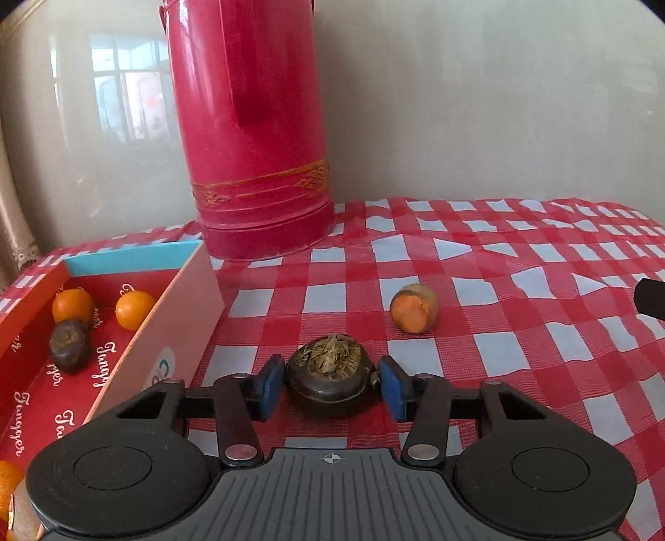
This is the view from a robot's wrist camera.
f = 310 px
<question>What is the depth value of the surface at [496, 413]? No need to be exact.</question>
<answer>7 cm</answer>
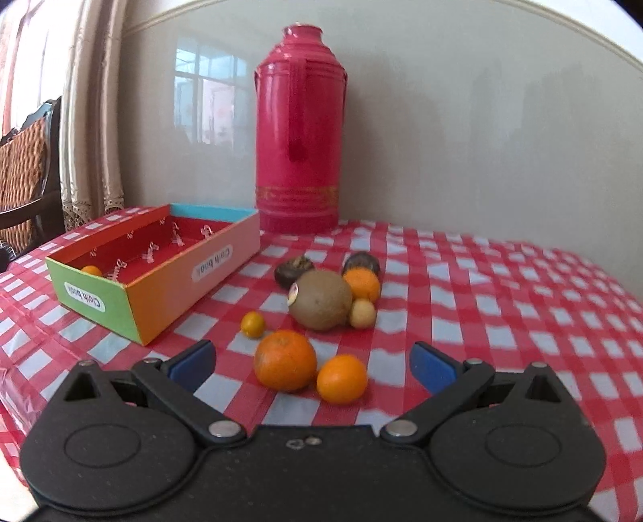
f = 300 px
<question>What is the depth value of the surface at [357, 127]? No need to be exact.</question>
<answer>51 cm</answer>
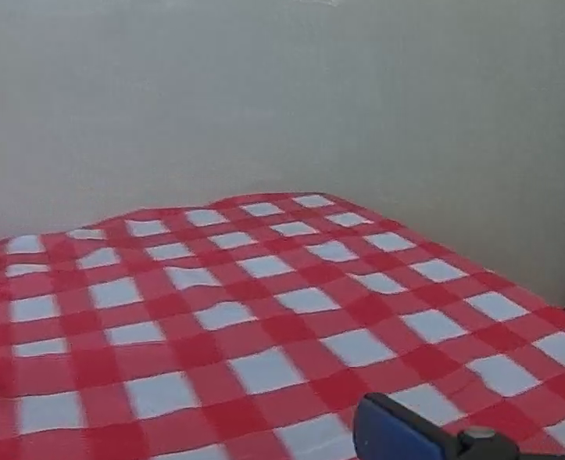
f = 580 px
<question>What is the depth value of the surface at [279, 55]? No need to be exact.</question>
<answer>56 cm</answer>
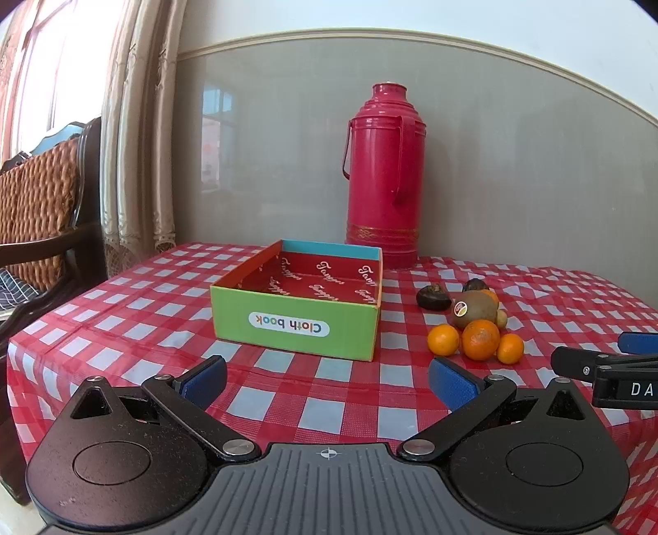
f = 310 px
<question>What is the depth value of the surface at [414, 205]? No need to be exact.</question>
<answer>53 cm</answer>
